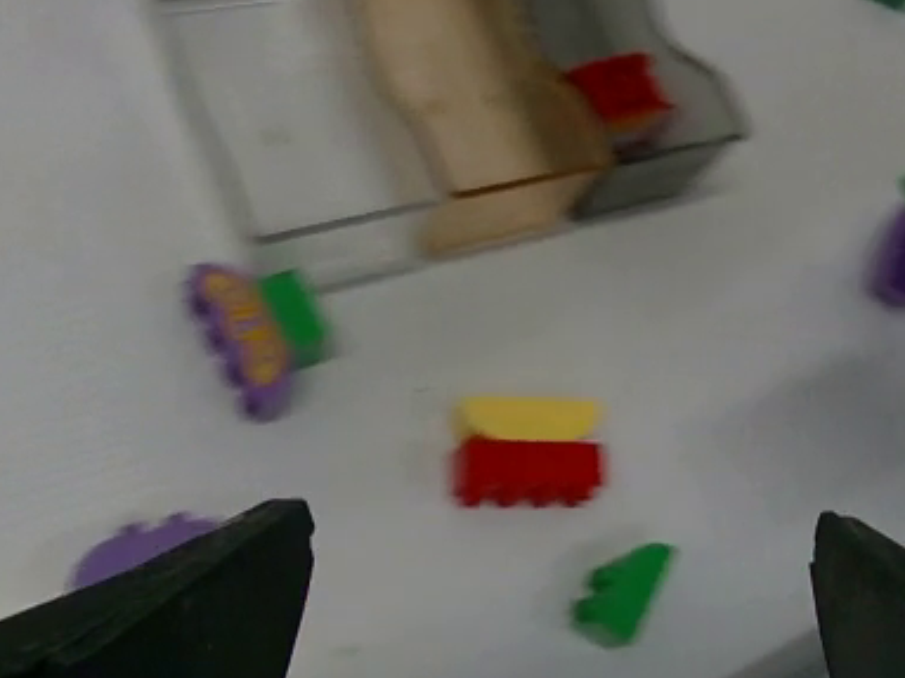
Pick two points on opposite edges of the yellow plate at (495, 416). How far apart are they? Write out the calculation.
Actual size: about 6.3 cm
Edges: (457, 419), (601, 419)
Size in pixels = 601 - 457 = 144 px
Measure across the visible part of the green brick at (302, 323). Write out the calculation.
Actual size: about 3.9 cm
Edges: (278, 274), (320, 361)
Size in pixels = sqrt((320 - 278)^2 + (361 - 274)^2) = 97 px
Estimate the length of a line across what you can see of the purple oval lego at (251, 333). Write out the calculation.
Actual size: about 2.6 cm
Edges: (216, 351), (276, 321)
Size in pixels = sqrt((276 - 216)^2 + (351 - 321)^2) = 67 px
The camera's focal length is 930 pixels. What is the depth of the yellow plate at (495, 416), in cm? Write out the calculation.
Distance from the camera = focal length * actual size / size in pixels = 930 * 6.3 / 144 = 40.7 cm
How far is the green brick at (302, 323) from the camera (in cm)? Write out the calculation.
Distance from the camera = focal length * actual size / size in pixels = 930 * 3.9 / 97 = 37.4 cm
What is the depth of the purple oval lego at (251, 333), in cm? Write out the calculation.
Distance from the camera = focal length * actual size / size in pixels = 930 * 2.6 / 67 = 36.1 cm
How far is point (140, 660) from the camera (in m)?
0.10
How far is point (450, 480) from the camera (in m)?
0.41
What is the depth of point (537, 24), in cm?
49.2
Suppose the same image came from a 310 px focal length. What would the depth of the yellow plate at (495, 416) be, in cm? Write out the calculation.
Distance from the camera = focal length * actual size / size in pixels = 310 * 6.3 / 144 = 13.6 cm
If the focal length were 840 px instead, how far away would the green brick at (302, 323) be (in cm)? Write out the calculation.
Distance from the camera = focal length * actual size / size in pixels = 840 * 3.9 / 97 = 33.8 cm
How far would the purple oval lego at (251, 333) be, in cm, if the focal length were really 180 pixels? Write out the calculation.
Distance from the camera = focal length * actual size / size in pixels = 180 * 2.6 / 67 = 7.0 cm
